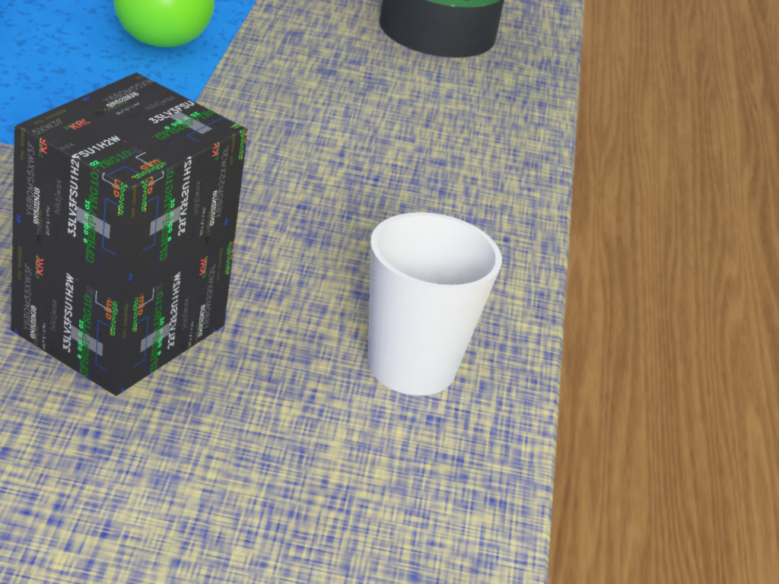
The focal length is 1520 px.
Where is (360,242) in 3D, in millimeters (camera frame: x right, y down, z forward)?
(-17, -28, 884)

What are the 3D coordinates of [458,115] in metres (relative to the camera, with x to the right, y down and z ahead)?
(0.046, -0.119, 1.028)

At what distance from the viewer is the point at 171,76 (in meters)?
1.008

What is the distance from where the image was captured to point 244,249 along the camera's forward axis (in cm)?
86.1

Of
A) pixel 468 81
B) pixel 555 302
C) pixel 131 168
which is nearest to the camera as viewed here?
pixel 131 168

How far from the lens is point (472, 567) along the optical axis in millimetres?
685

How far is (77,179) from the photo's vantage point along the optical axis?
69.0 cm

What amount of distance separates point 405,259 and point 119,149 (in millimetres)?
167

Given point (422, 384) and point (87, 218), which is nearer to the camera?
point (87, 218)

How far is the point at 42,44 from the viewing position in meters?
1.016

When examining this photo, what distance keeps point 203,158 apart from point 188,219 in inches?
1.25

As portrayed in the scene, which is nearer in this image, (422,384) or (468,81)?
(422,384)

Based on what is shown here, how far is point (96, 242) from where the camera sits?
701 millimetres

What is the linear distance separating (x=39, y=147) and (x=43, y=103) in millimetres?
270

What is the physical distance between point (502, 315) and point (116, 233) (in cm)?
24.7

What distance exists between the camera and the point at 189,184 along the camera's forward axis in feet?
2.328

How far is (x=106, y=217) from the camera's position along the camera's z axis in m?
0.689
